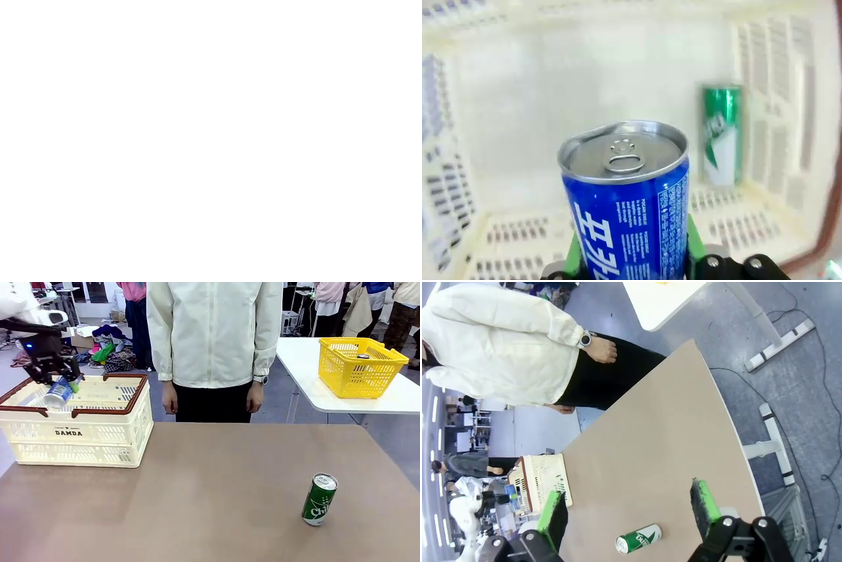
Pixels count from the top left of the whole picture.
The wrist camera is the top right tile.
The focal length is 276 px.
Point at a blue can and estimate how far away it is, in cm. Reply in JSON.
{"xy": [626, 224], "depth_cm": 9.1}
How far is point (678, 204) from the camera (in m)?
0.097
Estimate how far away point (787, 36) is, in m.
0.222
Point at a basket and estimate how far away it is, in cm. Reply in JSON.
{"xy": [590, 72], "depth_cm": 32.2}
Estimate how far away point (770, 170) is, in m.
0.298
